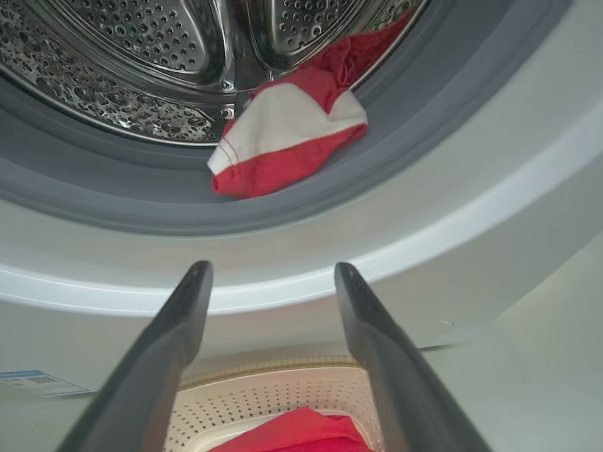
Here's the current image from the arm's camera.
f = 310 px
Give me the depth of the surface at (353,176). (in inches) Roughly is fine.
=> Approximately 8 in.
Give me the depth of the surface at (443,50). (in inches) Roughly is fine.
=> Approximately 6 in.
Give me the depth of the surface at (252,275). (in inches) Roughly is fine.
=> Approximately 10 in.
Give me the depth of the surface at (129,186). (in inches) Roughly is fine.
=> Approximately 7 in.
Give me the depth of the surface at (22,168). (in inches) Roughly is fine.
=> Approximately 6 in.
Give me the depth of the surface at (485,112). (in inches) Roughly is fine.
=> Approximately 7 in.
